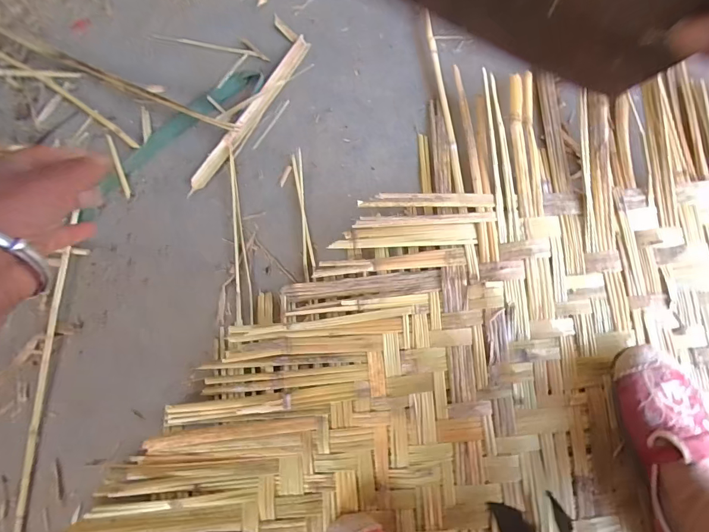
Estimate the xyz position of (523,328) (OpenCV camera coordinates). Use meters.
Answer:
(0.198, 0.073, 0.457)

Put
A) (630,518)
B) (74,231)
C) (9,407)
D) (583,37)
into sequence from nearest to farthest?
(583,37)
(74,231)
(630,518)
(9,407)

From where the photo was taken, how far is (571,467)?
0.431 meters

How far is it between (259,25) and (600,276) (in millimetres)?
541

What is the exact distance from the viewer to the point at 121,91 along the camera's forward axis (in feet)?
1.730

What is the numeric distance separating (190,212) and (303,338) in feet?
0.688

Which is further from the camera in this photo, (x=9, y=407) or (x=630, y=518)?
(x=9, y=407)

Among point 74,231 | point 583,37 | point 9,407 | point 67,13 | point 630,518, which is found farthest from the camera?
point 67,13

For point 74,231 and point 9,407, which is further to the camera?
point 9,407

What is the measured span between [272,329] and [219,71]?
1.122ft

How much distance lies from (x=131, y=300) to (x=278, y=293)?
0.561 feet

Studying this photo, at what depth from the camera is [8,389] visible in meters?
0.490

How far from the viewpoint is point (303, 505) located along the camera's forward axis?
44.9 centimetres

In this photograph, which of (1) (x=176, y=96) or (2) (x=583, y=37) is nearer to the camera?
(2) (x=583, y=37)

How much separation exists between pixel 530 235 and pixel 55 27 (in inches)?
25.87

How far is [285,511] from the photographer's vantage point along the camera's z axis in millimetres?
448

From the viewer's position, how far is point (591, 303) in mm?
462

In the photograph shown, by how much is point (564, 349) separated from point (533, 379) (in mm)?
51

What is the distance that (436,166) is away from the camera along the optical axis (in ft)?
1.633

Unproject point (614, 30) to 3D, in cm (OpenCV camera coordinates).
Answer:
(12.9, -11.7, 19.1)

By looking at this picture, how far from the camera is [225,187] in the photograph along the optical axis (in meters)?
0.508

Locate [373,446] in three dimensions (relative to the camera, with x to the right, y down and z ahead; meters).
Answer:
(0.023, 0.201, 0.450)

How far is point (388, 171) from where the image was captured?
509 millimetres
